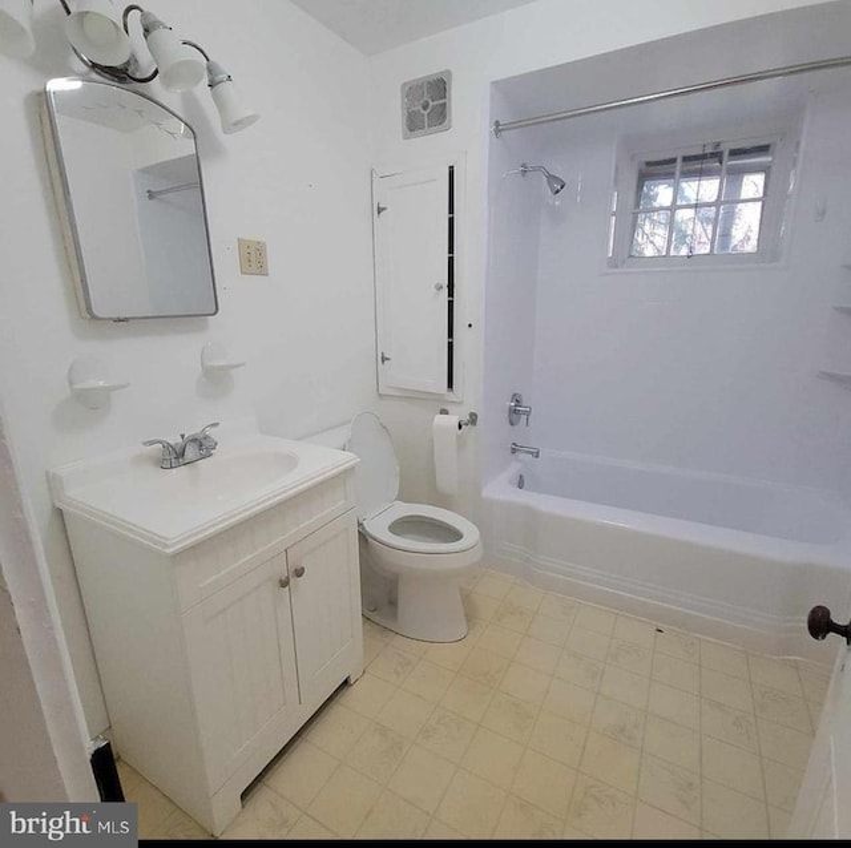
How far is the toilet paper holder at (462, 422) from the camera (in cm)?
209.8
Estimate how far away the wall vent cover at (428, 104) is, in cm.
188.8
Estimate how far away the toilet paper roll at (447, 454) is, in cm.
207.4
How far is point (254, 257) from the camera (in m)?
1.58
